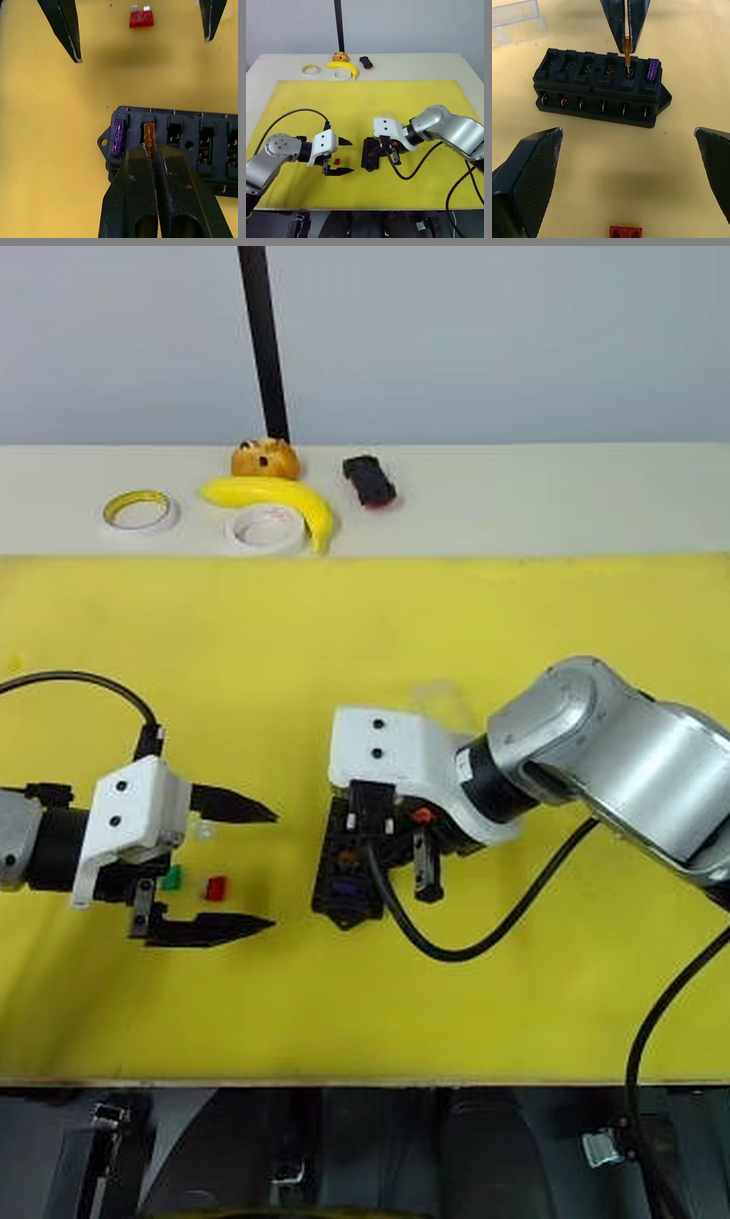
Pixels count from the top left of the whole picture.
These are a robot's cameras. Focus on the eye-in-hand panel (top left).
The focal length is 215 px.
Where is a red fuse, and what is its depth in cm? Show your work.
Pixel: (141, 17)
Endpoints: (130, 16), (153, 16)
Span in the image = 153 - 130 = 23 px
True span ≈ 1.7 cm
Distance from the camera = focal length * true span / span in the image = 215 * 1.7 / 23 = 15.9 cm
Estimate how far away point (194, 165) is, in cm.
11.3
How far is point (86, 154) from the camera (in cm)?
14.5
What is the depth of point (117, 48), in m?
0.159
